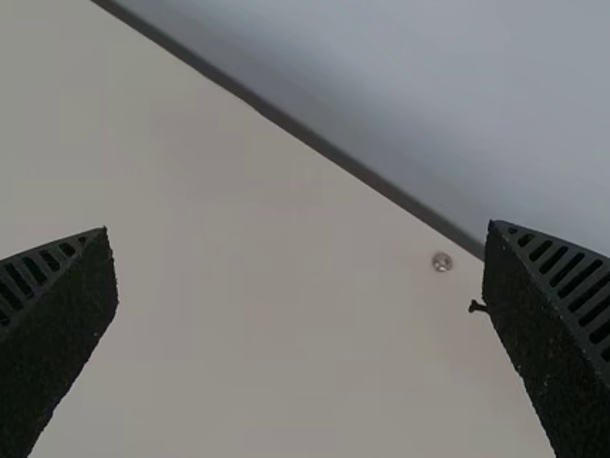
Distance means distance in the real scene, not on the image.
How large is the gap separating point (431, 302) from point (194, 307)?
0.150 m

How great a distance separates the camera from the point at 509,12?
0.949ft

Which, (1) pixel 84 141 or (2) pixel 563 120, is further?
(1) pixel 84 141

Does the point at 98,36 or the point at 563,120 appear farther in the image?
the point at 98,36

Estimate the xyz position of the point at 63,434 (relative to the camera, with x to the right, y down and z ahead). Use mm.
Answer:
(-129, 110, 299)

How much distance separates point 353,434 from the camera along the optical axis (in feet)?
1.037

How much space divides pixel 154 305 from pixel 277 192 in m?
0.109

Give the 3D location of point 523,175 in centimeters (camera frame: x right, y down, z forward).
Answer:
(14.4, -3.5, 36.1)

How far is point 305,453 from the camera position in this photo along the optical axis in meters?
0.309

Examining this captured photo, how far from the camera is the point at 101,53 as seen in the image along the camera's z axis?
0.411 metres

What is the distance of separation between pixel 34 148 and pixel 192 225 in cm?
11.6

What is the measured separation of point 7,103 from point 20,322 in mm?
347

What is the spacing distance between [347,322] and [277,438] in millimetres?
81

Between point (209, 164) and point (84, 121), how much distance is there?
8.9 cm

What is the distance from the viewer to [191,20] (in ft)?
1.449

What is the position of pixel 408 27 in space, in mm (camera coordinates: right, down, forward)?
(62, -120, 333)

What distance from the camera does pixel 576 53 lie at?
283 millimetres

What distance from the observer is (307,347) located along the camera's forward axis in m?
0.335

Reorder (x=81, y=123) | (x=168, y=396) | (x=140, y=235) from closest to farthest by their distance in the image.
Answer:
(x=168, y=396) → (x=140, y=235) → (x=81, y=123)

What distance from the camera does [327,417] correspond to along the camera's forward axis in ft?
1.047

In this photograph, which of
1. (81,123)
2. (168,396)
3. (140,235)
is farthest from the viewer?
(81,123)

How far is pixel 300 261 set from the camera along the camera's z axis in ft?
1.180
